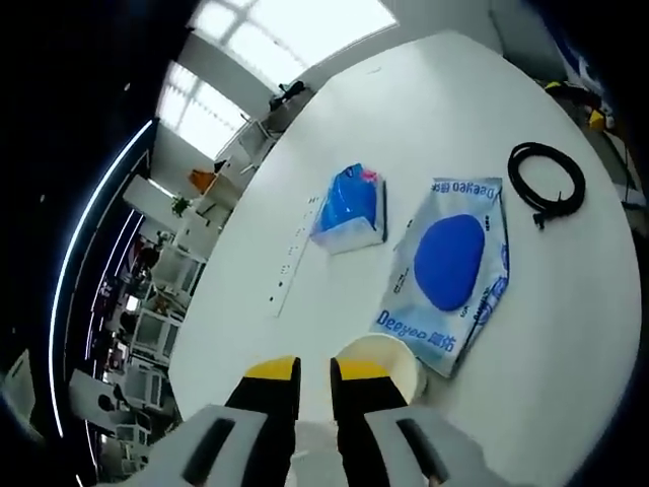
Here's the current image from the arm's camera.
With the camera turned upside down around its lens axis, which side of the long white power strip would the flat blue-and-white wipes pack @ column 449, row 269 be on, right or left?
A: right
B: left

B

If a scanner read the photo column by column starting from the left, which would it reach first: the flat blue-and-white wipes pack @ column 449, row 269 or the long white power strip?
A: the long white power strip
B: the flat blue-and-white wipes pack

A

Is it true that the long white power strip is closer to the camera than the flat blue-and-white wipes pack @ column 449, row 269?
A: no
B: yes

A

